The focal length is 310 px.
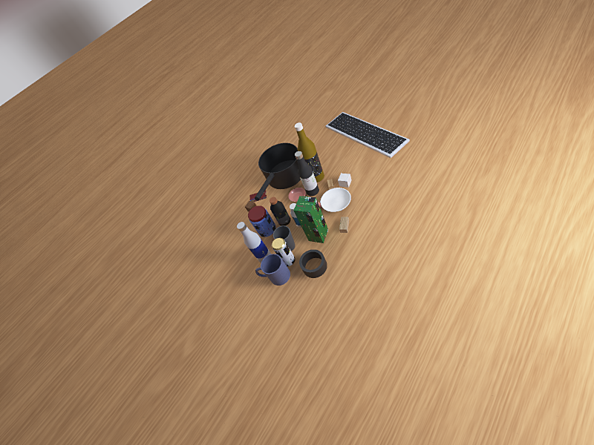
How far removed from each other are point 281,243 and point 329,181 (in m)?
0.426

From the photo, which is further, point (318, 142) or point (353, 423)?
point (318, 142)

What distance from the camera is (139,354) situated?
3.943 ft

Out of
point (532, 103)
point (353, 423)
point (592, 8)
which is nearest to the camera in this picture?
point (353, 423)

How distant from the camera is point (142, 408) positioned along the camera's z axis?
1.075 metres

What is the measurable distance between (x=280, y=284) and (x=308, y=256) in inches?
5.97

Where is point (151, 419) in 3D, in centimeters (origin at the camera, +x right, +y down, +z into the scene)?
(-48.8, 65.9, 104.5)

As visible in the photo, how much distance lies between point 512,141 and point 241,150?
1297 millimetres

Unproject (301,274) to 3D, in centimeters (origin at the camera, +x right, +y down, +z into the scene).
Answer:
(1.8, 19.8, 119.7)

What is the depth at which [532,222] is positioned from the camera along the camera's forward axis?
105.0cm

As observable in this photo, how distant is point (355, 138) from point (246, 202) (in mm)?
620

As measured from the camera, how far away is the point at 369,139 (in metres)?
1.493

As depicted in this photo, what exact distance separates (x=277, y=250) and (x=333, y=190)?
0.405 metres

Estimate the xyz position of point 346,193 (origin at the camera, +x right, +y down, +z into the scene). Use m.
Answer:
(0.212, -0.123, 1.341)

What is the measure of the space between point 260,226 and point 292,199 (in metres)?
0.227

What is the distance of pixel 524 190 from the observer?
3.690 feet

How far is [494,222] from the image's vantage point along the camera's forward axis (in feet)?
3.579

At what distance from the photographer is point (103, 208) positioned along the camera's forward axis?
185.1cm

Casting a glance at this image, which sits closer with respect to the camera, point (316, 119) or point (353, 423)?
point (353, 423)

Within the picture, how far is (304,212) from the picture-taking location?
43.36 inches

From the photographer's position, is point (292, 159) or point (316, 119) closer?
point (292, 159)

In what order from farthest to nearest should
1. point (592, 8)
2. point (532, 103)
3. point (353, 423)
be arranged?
point (592, 8) → point (532, 103) → point (353, 423)

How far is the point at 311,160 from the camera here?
1.348m
